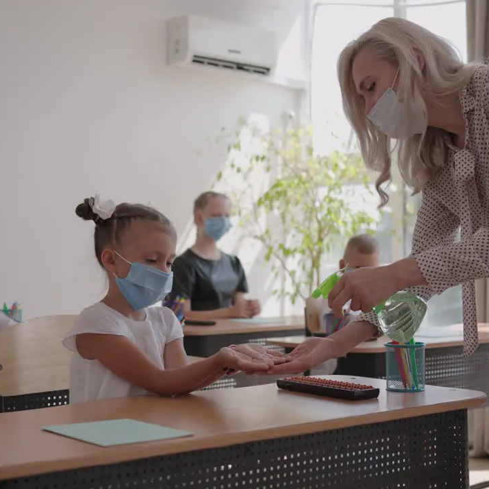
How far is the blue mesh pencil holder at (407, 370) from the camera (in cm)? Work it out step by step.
Endpoints: (405, 343), (405, 392)
Physical size ≈ 11.0 cm
Size in pixels = 392 − 343 = 49 px
Focal length ≈ 870 px
Distance from the camera = focal length × physical size ÷ size in pixels = 870 × 11.0 ÷ 49 = 195.3 cm
